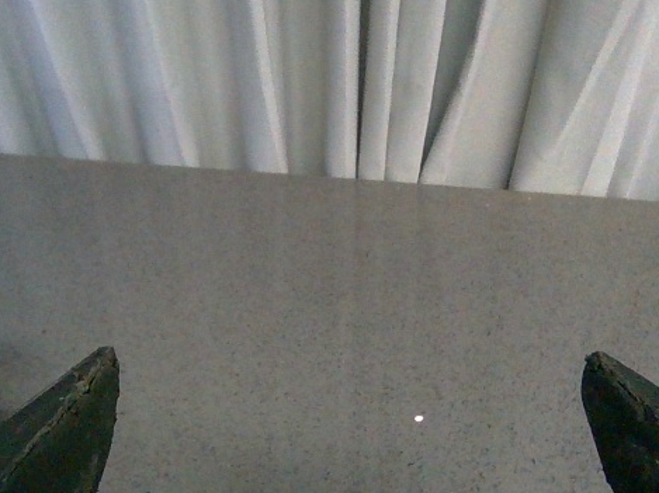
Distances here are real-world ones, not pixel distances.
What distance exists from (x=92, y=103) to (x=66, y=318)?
36.3 centimetres

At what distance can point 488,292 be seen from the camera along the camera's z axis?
49.4cm

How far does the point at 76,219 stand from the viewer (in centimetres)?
60.3

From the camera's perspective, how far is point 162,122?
700mm

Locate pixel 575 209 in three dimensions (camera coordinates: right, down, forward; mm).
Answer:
(265, -40, 614)

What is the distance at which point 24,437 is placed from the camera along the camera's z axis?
2.84 inches

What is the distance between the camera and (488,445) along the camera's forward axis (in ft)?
1.177

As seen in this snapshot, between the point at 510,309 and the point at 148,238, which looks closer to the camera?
the point at 510,309

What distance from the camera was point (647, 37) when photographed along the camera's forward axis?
51.4cm

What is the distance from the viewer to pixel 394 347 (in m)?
0.435

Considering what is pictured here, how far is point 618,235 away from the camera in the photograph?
0.570m

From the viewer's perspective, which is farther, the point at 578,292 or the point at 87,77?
the point at 87,77

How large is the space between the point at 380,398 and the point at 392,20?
1.232 feet

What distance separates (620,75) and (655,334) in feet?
0.816

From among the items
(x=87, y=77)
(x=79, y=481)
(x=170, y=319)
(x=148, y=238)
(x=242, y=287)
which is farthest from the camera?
(x=87, y=77)

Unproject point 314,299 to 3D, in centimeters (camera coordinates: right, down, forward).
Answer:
(-1.4, 4.6, 48.4)

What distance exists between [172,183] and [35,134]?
245 mm

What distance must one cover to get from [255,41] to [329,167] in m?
0.173

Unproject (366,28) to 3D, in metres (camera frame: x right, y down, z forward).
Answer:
(0.038, -0.231, 0.591)

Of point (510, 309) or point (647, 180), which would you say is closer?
point (510, 309)

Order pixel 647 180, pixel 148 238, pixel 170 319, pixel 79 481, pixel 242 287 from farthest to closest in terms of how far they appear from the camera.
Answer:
1. pixel 647 180
2. pixel 148 238
3. pixel 242 287
4. pixel 170 319
5. pixel 79 481

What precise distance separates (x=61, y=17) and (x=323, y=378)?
1.769 ft

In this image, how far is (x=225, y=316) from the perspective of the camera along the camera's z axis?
465 mm
